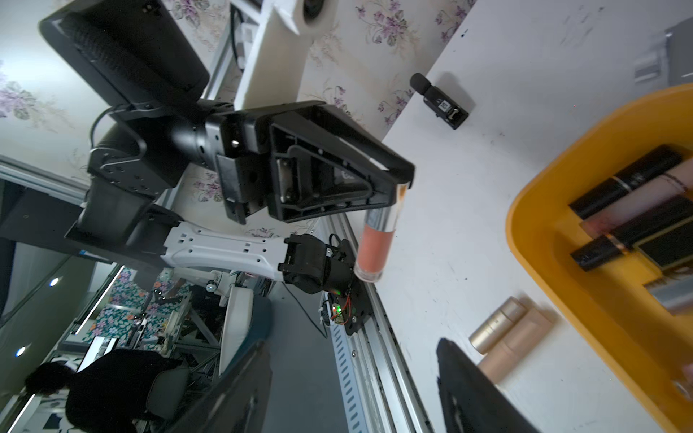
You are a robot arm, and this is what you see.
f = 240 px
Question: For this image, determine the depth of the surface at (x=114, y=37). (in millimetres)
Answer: Approx. 137 mm

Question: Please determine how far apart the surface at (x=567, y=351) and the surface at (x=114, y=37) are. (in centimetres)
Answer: Approx. 39.2 cm

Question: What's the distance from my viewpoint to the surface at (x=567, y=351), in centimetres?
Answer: Approx. 21.3 cm

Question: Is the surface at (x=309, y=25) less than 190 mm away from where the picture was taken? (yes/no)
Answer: Yes

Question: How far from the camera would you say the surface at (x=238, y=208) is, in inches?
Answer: Approx. 6.0 in

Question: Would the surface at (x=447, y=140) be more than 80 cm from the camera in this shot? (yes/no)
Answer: No

